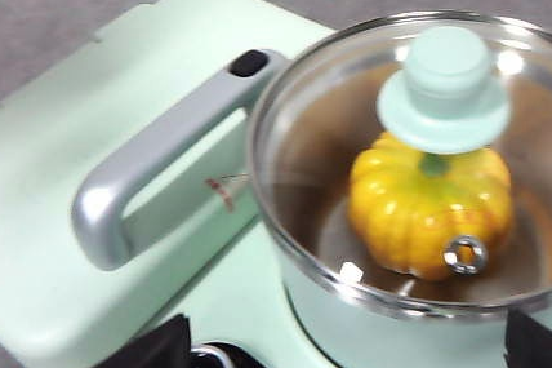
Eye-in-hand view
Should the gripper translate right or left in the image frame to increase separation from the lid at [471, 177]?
left
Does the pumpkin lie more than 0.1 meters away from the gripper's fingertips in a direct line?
yep
